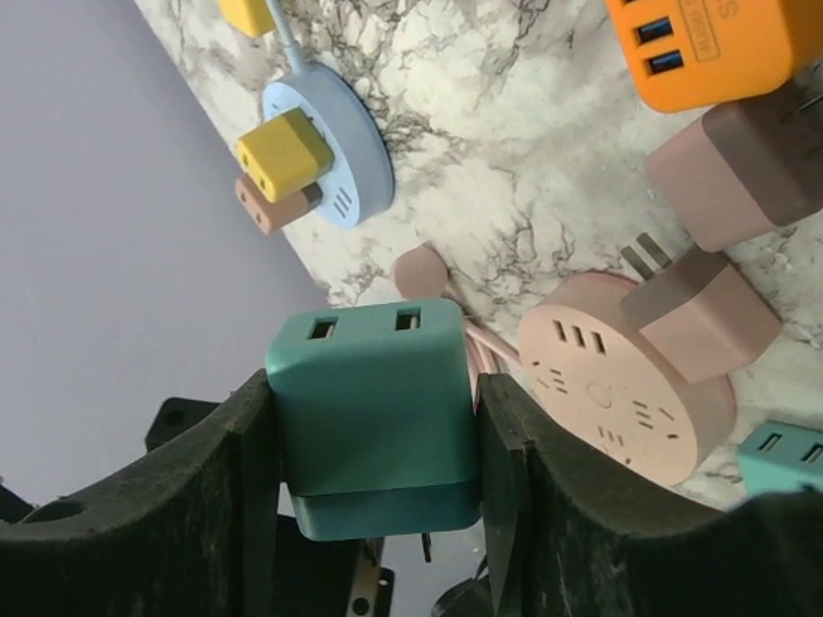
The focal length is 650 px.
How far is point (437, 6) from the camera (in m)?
0.29
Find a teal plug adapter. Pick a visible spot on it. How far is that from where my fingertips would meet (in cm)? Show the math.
Where the fingertips would meet: pixel (386, 384), depth ≈ 14.9 cm
Teal plug adapter: pixel (365, 363), depth ≈ 12.5 cm
Forward = object depth - fingertip depth = 12.5 - 14.9 = -2.4 cm
Right of the fingertips ≈ -0.3 cm
Down from the fingertips ≈ -0.7 cm
Distance = √(forward² + right² + down²) = √((-2.4)² + (-0.3)² + (-0.7)²) = 2.5 cm
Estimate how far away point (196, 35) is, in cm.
55.2
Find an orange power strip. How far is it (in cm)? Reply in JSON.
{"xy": [730, 8], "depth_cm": 16.1}
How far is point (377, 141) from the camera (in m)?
0.40
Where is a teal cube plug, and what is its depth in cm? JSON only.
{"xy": [792, 457], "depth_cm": 25.1}
